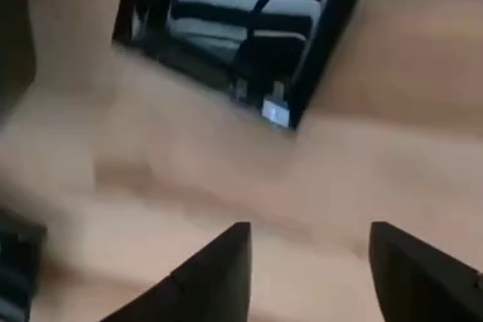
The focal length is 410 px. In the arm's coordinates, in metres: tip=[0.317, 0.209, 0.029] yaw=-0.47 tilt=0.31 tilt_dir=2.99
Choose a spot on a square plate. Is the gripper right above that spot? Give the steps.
Square plate: pixel (244, 15)
Where the gripper would land: (336, 183)
Offset right in the image: about -0.028 m
Offset up in the image: about 0.053 m
Image right, in the arm's axes = (cos(yaw), sin(yaw)) = (cos(-0.47), sin(-0.47)) = (0.892, -0.453)
Image up, in the arm's axes = (-sin(yaw), cos(yaw)) = (0.453, 0.892)
Move = offset right * image right + offset up * image up = -0.028 * (0.892, -0.453) + 0.053 * (0.453, 0.892) = (-0.001, 0.060) m
Target = tip + move = (0.317, 0.209) + (-0.001, 0.060) = (0.316, 0.269) m
Length of the move = sqrt((-0.001)^2 + 0.060^2) = 0.060 m
Lined up (within 0.02 m)? 0.060 >= 0.02, so no
